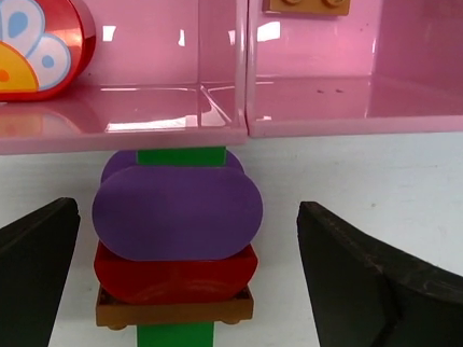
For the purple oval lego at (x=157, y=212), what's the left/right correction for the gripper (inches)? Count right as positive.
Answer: -0.4
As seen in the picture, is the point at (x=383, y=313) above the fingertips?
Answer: no
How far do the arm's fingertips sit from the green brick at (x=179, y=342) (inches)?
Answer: 2.5
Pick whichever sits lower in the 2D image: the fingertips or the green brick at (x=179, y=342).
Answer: the green brick at (x=179, y=342)
